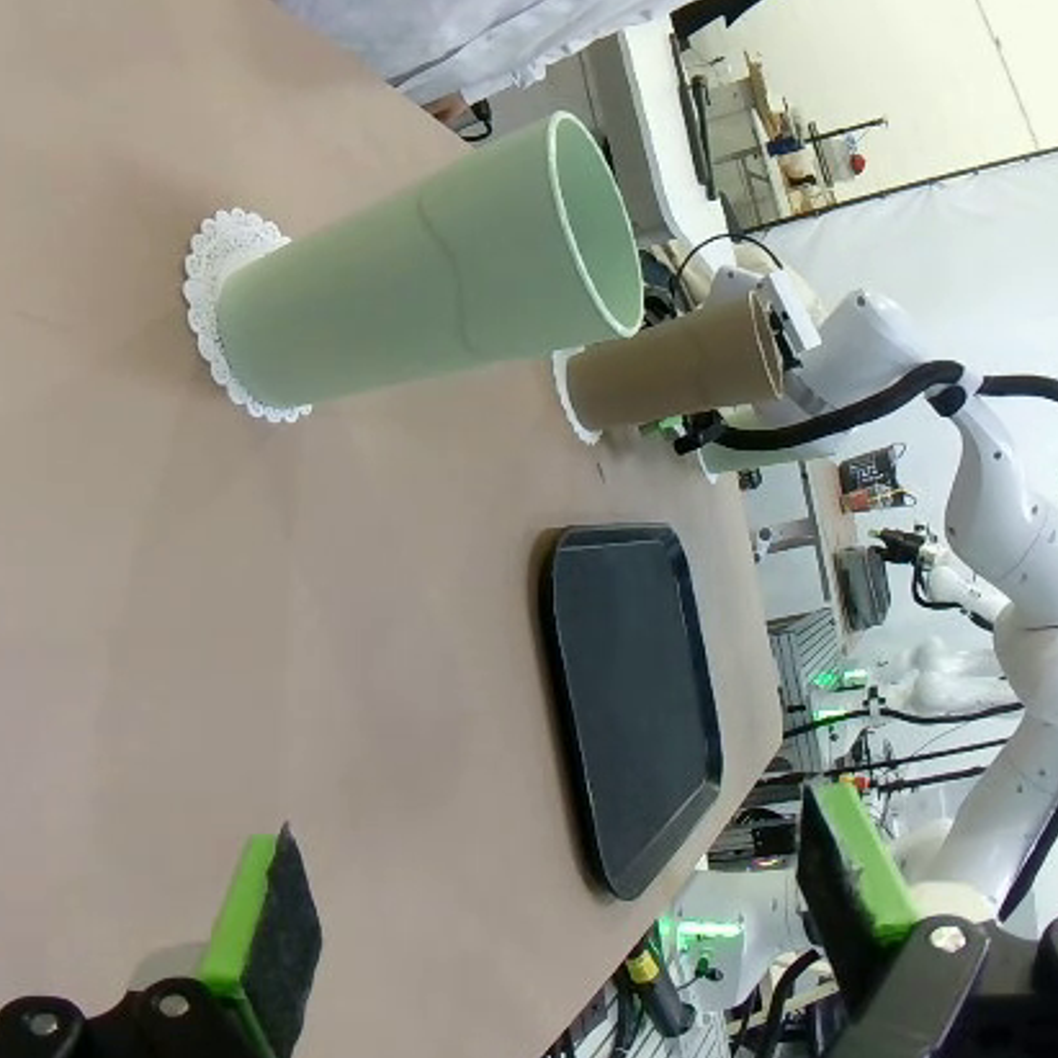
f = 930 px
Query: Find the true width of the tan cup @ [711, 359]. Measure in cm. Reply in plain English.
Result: The span of the tan cup @ [711, 359] from edge to edge is 7.1 centimetres.
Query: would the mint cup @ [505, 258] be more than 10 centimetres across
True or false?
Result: false
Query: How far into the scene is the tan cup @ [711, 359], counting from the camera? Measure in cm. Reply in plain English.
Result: The tan cup @ [711, 359] appears at a camera distance of 70.5 centimetres.
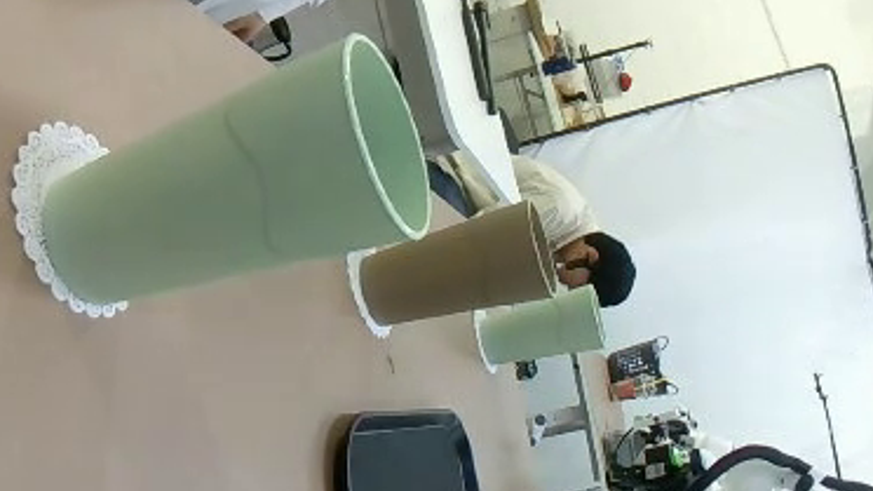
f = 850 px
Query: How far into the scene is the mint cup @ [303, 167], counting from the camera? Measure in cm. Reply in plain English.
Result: The mint cup @ [303, 167] appears at a camera distance of 30.7 centimetres.
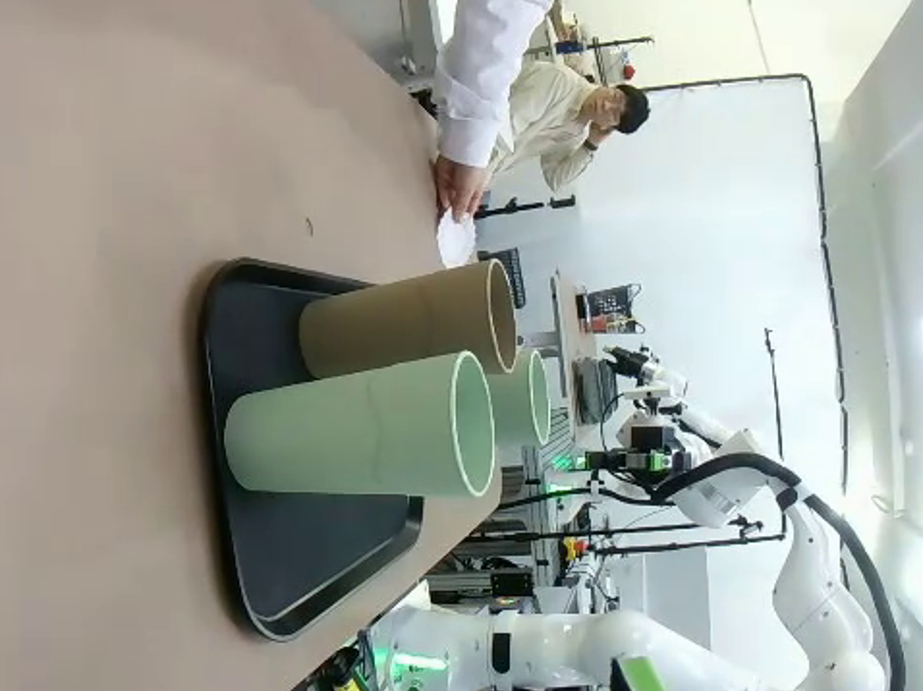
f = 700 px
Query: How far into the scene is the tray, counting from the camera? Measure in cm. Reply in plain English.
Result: The tray appears at a camera distance of 50.9 centimetres.
